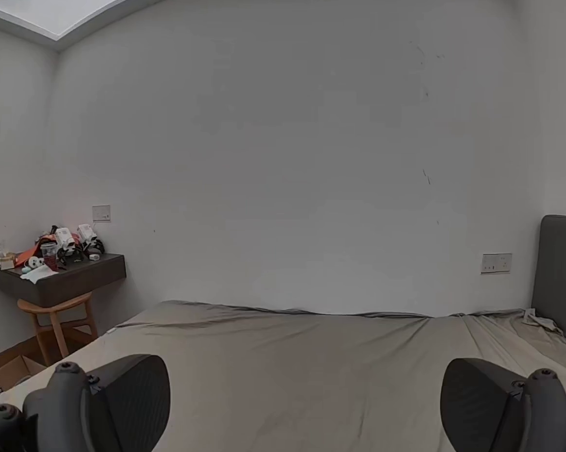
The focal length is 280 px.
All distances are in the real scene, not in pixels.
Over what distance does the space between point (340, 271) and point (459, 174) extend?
0.711m

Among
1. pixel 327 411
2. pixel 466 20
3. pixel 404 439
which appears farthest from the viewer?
pixel 466 20

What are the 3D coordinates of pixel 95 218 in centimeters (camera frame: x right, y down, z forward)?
(-119.9, -5.1, 151.3)

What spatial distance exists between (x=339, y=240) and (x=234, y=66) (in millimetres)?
1000

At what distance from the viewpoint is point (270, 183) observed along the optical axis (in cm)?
125.1

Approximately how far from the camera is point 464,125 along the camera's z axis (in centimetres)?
102.9

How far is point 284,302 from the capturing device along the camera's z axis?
4.268 feet

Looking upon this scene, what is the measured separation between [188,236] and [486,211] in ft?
4.808

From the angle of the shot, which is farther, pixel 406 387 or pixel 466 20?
pixel 466 20

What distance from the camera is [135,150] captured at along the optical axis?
1394 millimetres

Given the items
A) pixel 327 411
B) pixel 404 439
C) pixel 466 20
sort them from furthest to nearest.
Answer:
pixel 466 20, pixel 327 411, pixel 404 439

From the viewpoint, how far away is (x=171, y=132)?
4.383ft

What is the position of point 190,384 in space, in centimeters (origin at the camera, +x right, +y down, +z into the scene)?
(-28.9, 47.5, 72.2)

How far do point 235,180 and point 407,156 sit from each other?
792 mm

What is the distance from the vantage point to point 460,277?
1103mm

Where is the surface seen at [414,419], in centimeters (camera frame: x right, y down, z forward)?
(31.9, 48.8, 52.8)

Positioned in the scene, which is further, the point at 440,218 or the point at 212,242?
the point at 212,242

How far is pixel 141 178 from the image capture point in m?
1.402

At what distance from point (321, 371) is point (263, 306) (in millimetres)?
577

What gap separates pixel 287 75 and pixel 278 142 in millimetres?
333

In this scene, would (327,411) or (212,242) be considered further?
(212,242)

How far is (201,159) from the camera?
4.306 ft

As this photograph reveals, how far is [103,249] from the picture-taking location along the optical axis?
1.496 meters
